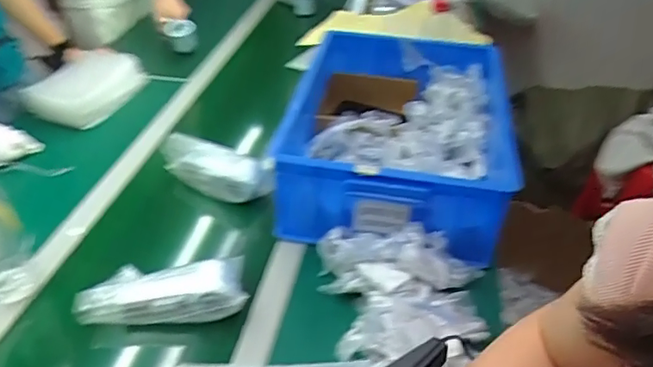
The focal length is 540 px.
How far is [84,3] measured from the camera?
4.753 ft

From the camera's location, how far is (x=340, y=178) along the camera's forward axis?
0.740m

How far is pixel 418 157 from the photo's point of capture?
89.0 centimetres

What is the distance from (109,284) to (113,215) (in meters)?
0.291

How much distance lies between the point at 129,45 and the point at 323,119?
55.4 cm

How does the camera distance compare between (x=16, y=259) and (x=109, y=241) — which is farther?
(x=109, y=241)

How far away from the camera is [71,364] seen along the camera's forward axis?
889 millimetres

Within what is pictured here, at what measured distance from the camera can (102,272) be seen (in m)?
1.001

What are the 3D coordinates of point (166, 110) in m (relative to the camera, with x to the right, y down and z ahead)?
(-0.387, -0.176, 1.309)

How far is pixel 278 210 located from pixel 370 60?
1.332 ft

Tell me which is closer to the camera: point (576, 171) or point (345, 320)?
point (345, 320)

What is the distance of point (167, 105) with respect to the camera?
4.240 ft

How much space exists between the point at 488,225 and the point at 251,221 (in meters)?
0.404

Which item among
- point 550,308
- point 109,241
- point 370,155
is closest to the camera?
point 550,308

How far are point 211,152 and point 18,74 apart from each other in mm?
553

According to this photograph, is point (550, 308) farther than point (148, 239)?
No

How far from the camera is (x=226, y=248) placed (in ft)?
3.392

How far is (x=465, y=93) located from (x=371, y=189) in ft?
1.147

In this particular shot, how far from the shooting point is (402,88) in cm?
116.9

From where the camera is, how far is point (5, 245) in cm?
73.4

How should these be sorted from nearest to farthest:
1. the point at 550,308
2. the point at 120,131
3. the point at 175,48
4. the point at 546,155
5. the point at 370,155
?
the point at 550,308 < the point at 370,155 < the point at 120,131 < the point at 175,48 < the point at 546,155

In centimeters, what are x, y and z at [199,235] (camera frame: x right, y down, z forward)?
(-24.3, 10.0, 103.2)

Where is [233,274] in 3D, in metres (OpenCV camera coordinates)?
(-0.126, 0.124, 0.737)
